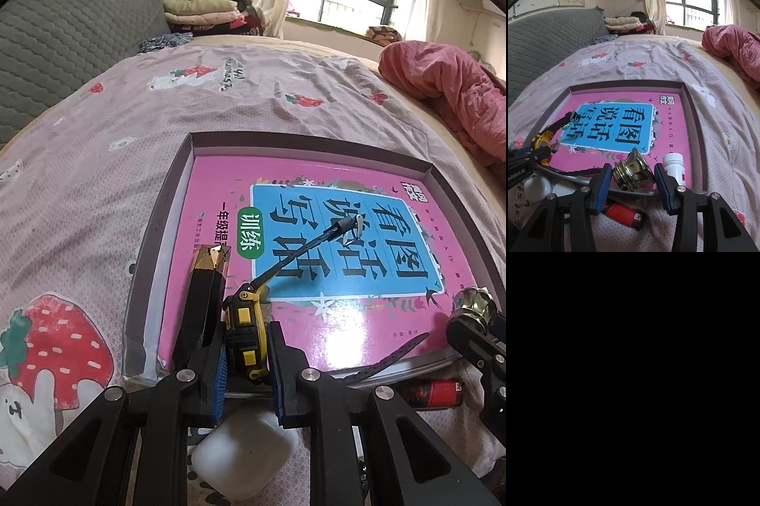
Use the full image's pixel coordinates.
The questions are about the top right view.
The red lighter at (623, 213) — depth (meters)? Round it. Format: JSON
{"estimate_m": 0.11}
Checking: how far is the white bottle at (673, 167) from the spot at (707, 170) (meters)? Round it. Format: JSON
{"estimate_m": 0.04}
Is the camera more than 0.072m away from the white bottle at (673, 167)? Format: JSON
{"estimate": true}
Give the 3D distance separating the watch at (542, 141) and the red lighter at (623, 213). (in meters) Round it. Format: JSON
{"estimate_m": 0.17}
